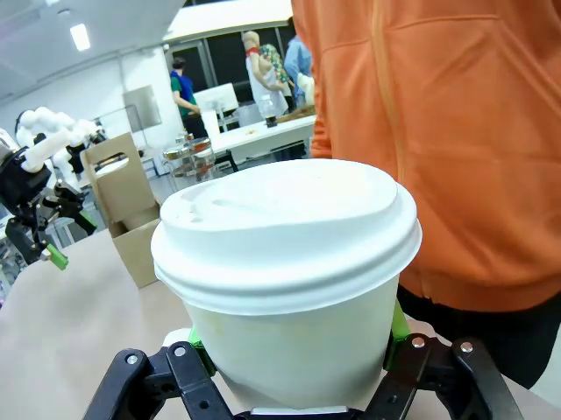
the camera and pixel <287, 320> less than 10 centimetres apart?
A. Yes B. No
A. Yes
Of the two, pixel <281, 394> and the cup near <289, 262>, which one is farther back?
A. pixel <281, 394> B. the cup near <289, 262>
A. pixel <281, 394>
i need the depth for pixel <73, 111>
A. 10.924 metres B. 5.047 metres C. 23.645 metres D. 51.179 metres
B. 5.047 metres
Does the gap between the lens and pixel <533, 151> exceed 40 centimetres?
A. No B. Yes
A. No
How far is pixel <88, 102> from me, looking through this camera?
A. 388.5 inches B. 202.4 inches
B. 202.4 inches
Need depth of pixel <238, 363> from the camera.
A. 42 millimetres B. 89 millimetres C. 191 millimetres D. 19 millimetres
B. 89 millimetres
